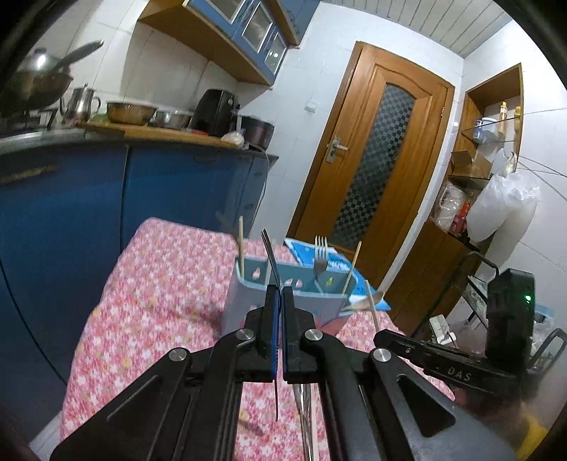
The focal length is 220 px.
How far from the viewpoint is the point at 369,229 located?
152.9 cm

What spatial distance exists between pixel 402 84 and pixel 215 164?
142.6cm

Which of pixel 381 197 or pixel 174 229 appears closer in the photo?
pixel 174 229

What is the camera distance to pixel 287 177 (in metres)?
1.608

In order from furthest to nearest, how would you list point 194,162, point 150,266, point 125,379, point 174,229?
1. point 194,162
2. point 174,229
3. point 150,266
4. point 125,379

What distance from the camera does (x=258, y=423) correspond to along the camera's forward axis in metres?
0.171

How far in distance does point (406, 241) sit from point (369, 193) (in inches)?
19.20

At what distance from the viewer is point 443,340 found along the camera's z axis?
0.412 meters

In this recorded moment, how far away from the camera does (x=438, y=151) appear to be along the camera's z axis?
1.243 meters

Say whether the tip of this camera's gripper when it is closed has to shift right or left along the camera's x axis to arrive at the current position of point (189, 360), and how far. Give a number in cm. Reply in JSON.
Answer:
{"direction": "left", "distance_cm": 3.3}

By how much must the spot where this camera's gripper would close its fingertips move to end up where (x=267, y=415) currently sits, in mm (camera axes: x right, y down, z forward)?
(-17, 166, 52)

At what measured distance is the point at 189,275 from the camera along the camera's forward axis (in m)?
0.367

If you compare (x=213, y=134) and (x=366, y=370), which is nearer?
(x=366, y=370)

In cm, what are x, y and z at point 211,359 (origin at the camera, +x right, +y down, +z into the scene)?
(-2.5, 4.3, 6.5)

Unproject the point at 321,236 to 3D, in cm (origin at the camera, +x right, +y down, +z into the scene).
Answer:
(28.4, 0.0, 158.0)

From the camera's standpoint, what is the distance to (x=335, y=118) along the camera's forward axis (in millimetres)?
1312

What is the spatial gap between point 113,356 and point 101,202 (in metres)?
0.401

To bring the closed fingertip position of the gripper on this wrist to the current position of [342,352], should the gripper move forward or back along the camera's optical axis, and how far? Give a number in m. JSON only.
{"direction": "back", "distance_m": 0.061}

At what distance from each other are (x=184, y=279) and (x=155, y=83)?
107.5cm

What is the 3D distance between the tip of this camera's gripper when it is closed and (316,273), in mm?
203

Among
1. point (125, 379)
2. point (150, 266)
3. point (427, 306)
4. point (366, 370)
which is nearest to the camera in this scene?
point (366, 370)

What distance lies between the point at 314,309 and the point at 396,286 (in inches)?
55.93

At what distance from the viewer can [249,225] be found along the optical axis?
5.420ft

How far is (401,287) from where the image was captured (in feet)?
4.442

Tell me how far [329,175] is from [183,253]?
3.991 ft

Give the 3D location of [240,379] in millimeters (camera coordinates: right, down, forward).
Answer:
(-15, 50, 63)

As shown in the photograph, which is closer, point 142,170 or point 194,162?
point 142,170
